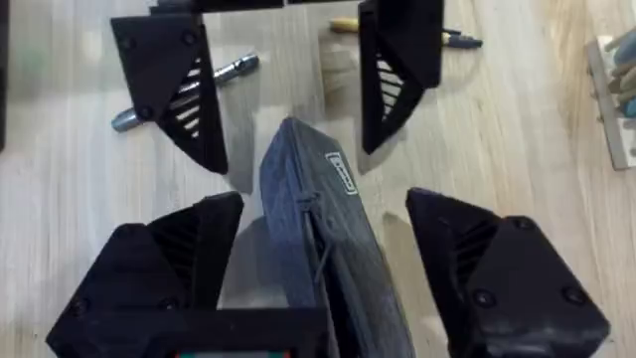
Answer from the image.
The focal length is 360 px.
[INFO] camera range to the spot at (x=84, y=248) (centimetres): 31.2
[INFO] the yellow pen near (x=345, y=25) depth value (centimetres): 34.3
[INFO] the spot at (x=397, y=56) camera distance (centimetres): 20.9
[INFO] farther target (the spot at (x=407, y=115), the spot at (x=346, y=105)): spot at (x=346, y=105)
